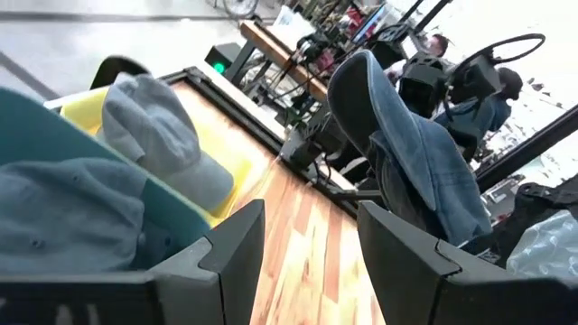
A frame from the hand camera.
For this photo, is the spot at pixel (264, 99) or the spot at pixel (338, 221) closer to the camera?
spot at pixel (338, 221)
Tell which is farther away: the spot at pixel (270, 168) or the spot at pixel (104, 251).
spot at pixel (270, 168)
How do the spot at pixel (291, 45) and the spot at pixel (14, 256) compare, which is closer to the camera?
spot at pixel (14, 256)
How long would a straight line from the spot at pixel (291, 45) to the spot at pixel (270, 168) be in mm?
1426
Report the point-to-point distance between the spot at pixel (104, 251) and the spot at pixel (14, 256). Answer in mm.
50
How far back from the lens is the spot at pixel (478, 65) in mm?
406
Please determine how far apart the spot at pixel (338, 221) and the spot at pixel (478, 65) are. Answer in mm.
486
